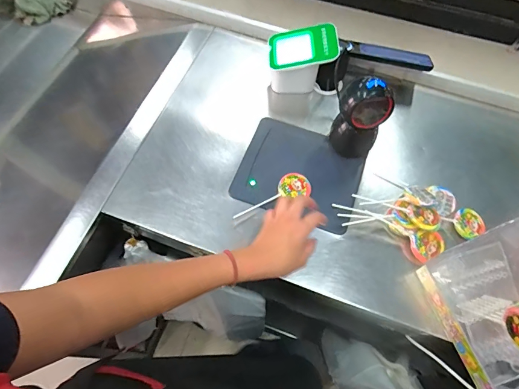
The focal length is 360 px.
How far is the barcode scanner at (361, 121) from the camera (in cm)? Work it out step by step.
Edge pixels: (379, 78), (335, 152)
True size ~ 16.1 cm
Size in pixels = sqrt((379 - 335)**2 + (152 - 78)**2) = 86 px
Distance from the camera = focal length * true size / size in pixels = 360 * 16.1 / 86 = 67.4 cm
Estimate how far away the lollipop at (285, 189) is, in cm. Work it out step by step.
Edge pixels: (232, 216), (311, 191)
True size ~ 15.4 cm
Size in pixels = sqrt((311 - 232)**2 + (216 - 191)**2) = 83 px
Distance from the camera = focal length * true size / size in pixels = 360 * 15.4 / 83 = 66.8 cm
